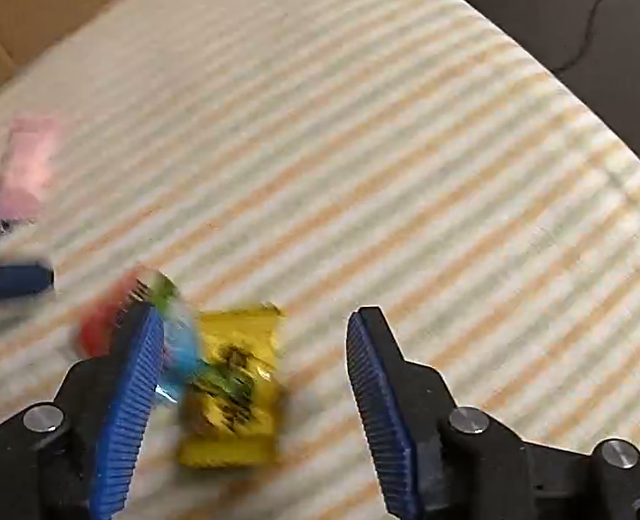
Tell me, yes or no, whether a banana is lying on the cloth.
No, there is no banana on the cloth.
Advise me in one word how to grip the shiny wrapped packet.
Gently
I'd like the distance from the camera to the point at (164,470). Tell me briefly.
The camera is 140 mm from the point at (164,470).
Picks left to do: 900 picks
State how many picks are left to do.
There are 900 picks left to do.
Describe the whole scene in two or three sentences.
A gripper with two black fingers and ridged blue pads reaches over a pale cloth with orange and grey-green stripes. Near its left finger are a shiny yellow packet and a red, green and blue wrapped item, with a pink item and a dark blue object at the left edge. A brown surface shows in the top left corner and a dark area with a thin cable in the top right.
